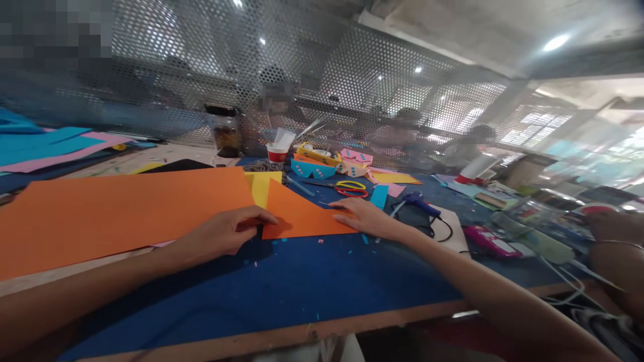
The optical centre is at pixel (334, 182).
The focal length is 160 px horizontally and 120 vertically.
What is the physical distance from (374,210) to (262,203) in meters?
0.24

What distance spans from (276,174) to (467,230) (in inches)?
21.23

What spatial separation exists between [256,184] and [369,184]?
35.6 cm

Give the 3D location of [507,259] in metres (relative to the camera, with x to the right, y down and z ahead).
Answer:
(0.369, 0.218, 0.336)

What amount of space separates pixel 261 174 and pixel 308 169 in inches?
5.32

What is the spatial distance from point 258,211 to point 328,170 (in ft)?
0.96

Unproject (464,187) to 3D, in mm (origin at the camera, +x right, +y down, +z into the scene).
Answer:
(604, 38, 732)

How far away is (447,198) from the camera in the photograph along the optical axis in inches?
23.48

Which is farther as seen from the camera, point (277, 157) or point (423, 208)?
point (277, 157)

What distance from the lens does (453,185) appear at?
73.3cm

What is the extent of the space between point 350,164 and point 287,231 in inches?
14.60

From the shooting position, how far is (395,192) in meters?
0.53

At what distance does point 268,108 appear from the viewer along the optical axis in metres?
0.90

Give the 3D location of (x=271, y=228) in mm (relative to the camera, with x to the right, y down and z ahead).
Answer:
(-117, 114, 292)

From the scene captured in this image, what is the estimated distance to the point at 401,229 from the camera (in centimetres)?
27.4

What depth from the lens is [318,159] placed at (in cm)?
52.1

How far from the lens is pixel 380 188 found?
0.54 meters

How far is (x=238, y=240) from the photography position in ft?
0.74

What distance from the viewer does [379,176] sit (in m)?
0.63
